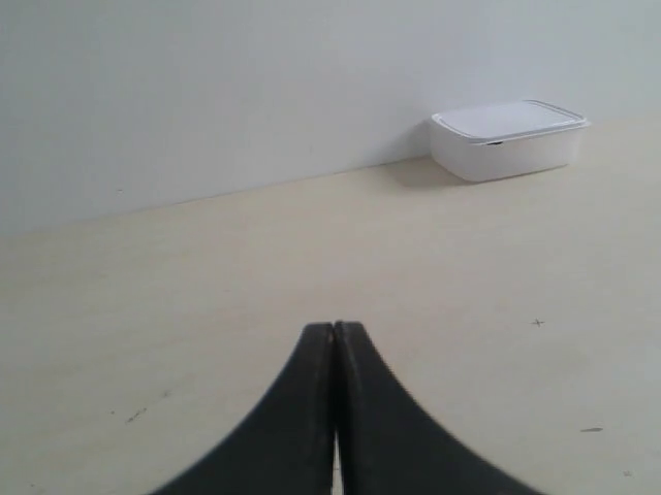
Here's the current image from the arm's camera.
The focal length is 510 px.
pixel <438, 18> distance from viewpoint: 66.3 centimetres
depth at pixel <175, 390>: 38.2 centimetres
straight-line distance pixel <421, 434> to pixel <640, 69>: 92.5 centimetres
